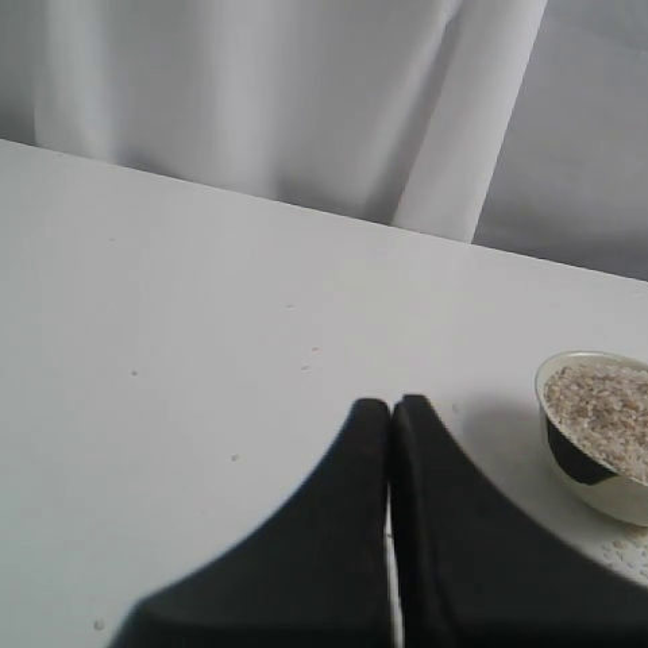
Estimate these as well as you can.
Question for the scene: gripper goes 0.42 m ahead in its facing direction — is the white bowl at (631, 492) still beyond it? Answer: No.
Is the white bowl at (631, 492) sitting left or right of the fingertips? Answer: Right.
